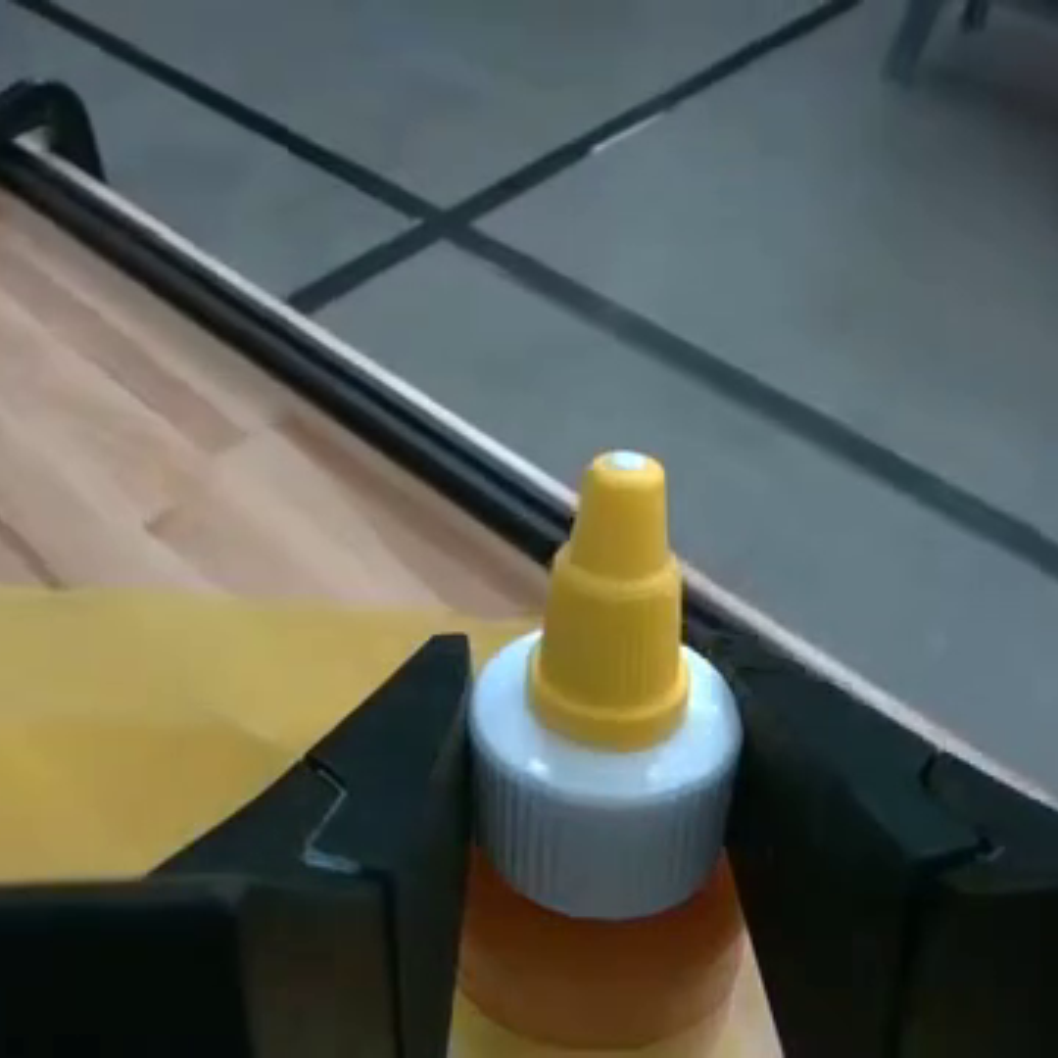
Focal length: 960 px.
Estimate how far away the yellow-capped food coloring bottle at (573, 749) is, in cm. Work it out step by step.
Physical size ≈ 2.5 cm
Edge pixels: (474, 749), (739, 749)
Size in pixels = 739 − 474 = 265 px
Depth = focal length × physical size ÷ size in pixels = 960 × 2.5 ÷ 265 = 9.1 cm
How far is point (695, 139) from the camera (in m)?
2.410
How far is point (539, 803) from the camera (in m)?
0.084
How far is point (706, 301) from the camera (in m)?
1.977
